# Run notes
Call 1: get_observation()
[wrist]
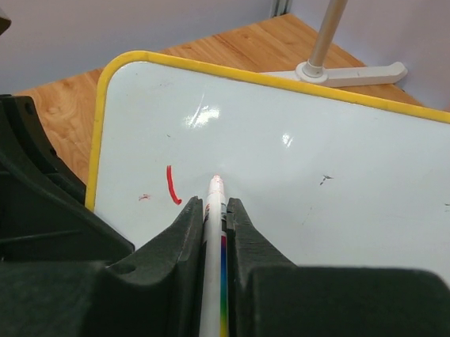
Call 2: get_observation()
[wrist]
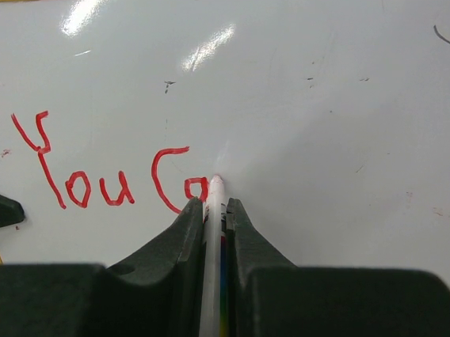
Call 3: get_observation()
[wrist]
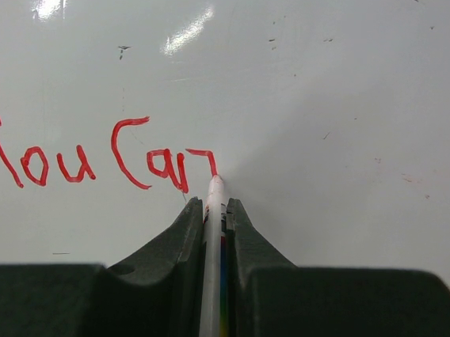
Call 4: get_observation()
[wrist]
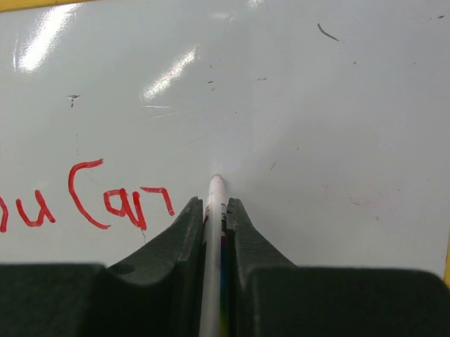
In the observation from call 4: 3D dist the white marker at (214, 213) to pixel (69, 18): 11.7 centimetres
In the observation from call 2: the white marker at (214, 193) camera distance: 16.9 centimetres
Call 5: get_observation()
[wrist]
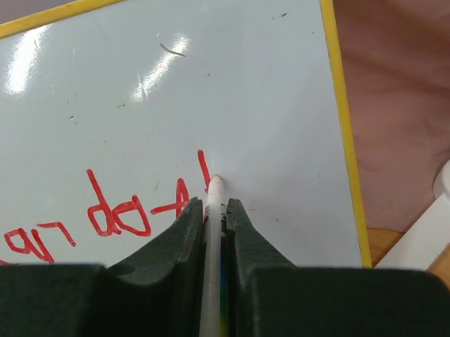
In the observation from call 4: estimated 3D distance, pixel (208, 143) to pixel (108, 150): 5.5 centimetres
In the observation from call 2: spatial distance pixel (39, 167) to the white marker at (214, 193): 10.9 centimetres
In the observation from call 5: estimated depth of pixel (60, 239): 20.5 centimetres
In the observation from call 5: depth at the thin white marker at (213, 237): 12.4 centimetres
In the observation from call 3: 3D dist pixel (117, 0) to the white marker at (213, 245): 11.8 centimetres
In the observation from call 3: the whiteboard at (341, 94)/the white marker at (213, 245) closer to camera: the white marker
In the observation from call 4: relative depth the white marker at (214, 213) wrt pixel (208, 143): -4.4 centimetres
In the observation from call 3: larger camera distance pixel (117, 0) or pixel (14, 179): pixel (14, 179)
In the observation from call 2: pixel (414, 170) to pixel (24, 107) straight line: 21.6 centimetres
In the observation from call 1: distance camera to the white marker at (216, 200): 14.8 centimetres
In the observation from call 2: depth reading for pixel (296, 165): 18.8 centimetres
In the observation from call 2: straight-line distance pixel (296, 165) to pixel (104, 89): 11.0 centimetres
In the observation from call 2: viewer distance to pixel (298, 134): 18.0 centimetres
